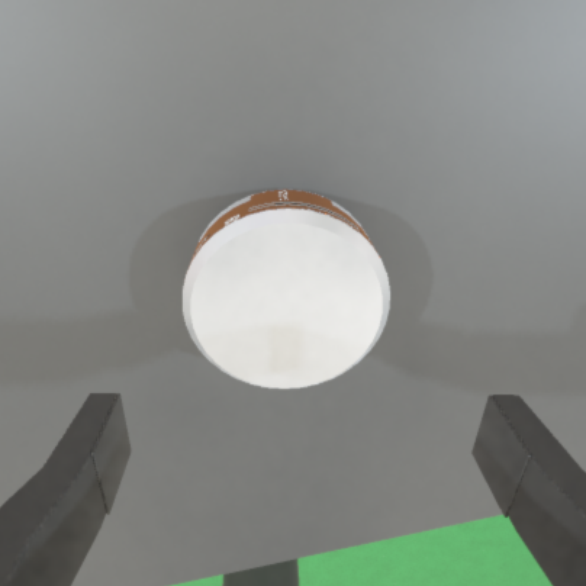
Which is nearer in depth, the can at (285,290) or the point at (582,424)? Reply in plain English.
The can at (285,290) is closer to the camera.

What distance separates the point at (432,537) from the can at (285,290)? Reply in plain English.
approx 67.5 inches

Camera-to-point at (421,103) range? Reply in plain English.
About 6.8 inches from the camera.

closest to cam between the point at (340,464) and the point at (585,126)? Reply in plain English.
The point at (585,126), I think.

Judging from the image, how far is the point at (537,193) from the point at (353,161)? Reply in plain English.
It comes to 3.2 inches.

